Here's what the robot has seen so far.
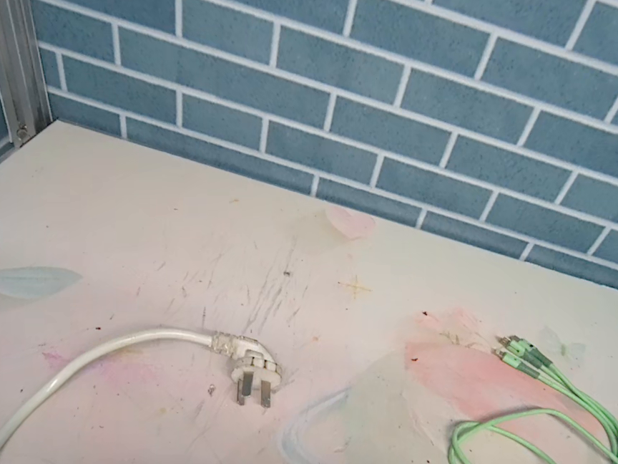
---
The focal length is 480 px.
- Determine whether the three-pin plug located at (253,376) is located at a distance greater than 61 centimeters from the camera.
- No
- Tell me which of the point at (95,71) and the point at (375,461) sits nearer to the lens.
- The point at (375,461)
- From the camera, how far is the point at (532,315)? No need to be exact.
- Approximately 44 centimeters
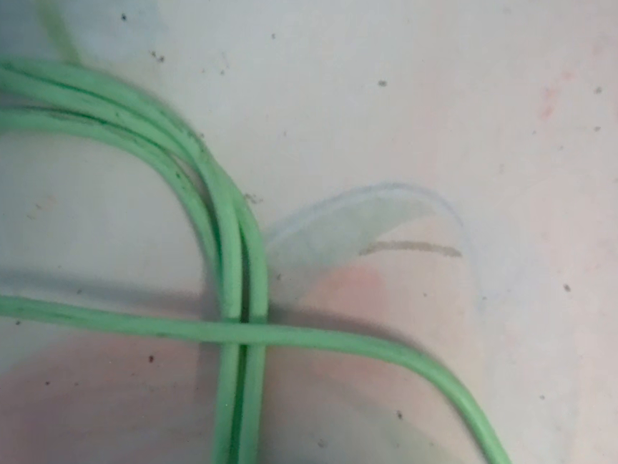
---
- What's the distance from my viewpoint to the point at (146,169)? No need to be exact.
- Approximately 10 centimeters
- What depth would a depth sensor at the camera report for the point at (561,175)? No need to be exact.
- Approximately 9 centimeters
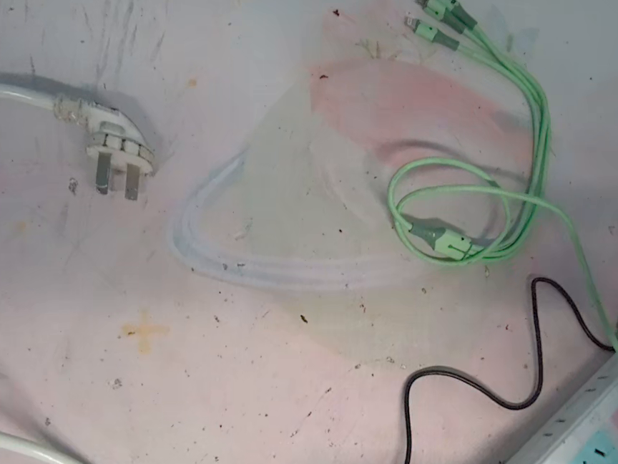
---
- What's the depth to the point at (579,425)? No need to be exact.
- Approximately 26 centimeters
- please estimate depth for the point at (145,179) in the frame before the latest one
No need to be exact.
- Approximately 10 centimeters
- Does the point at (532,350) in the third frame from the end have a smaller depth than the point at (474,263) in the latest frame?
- No
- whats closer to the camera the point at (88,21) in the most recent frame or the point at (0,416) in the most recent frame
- The point at (0,416) in the most recent frame
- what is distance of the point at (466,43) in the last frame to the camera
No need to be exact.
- Approximately 37 centimeters
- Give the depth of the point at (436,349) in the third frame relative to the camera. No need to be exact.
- Approximately 29 centimeters
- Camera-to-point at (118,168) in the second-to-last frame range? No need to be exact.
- Approximately 10 centimeters
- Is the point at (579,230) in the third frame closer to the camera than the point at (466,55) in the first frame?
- Yes
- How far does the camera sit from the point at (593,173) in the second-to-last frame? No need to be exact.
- Approximately 9 centimeters
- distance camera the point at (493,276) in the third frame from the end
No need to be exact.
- Approximately 48 centimeters
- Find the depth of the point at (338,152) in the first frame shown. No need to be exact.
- Approximately 54 centimeters
